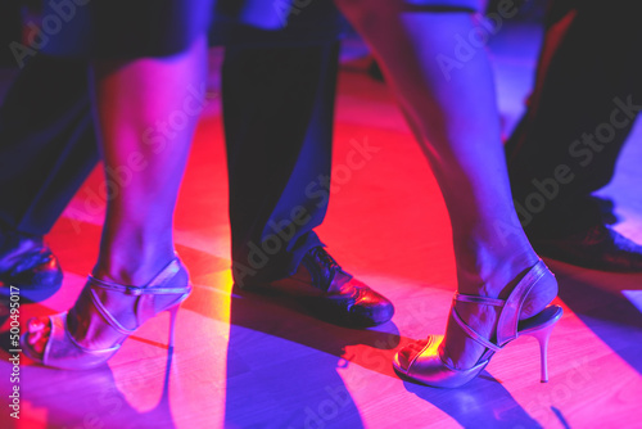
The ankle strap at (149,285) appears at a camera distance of 1.2 m.
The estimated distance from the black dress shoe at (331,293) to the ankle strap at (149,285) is 0.3 m.
